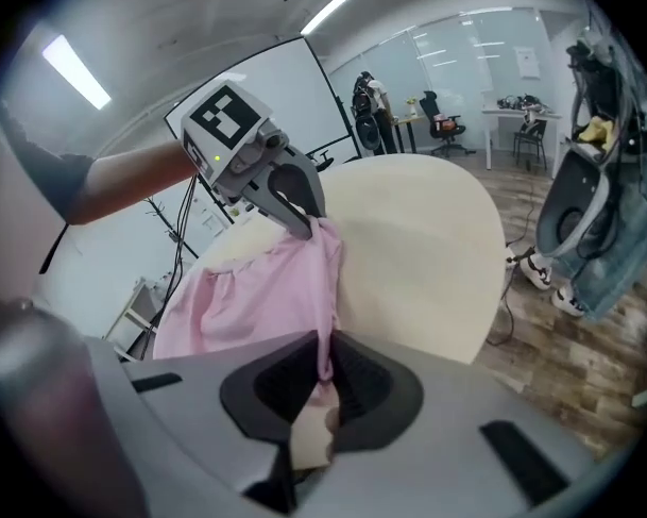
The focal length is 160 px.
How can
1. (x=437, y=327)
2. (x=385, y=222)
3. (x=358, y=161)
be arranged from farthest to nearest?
(x=358, y=161), (x=385, y=222), (x=437, y=327)

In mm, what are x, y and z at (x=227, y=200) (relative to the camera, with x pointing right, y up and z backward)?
(-127, 77, -188)

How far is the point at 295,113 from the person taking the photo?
0.893 metres

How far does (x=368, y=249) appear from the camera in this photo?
0.212 metres

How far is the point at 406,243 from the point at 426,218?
0.058 meters

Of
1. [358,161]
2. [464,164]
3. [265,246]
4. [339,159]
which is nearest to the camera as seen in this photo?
[265,246]

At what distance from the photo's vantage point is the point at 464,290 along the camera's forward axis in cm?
11.5

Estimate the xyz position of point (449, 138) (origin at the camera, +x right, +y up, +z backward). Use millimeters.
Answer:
(2183, 2070, -1897)

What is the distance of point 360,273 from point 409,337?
90 mm

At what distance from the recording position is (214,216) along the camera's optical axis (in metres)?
2.435

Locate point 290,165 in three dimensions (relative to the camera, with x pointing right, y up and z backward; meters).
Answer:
(-0.044, 0.123, -0.190)

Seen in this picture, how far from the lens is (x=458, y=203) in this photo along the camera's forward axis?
0.191 metres

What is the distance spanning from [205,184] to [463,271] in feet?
4.927

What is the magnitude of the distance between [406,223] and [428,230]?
36 millimetres

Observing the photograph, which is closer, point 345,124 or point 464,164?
point 345,124

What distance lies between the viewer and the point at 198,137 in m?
0.107

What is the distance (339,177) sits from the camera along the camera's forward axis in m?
0.547

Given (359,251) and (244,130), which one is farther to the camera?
(359,251)

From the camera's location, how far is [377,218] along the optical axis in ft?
0.833

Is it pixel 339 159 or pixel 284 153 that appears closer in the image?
pixel 284 153

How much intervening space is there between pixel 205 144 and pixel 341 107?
4.358 ft

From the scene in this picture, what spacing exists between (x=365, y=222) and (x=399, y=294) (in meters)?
0.148

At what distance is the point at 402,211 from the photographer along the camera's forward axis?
24.0 cm
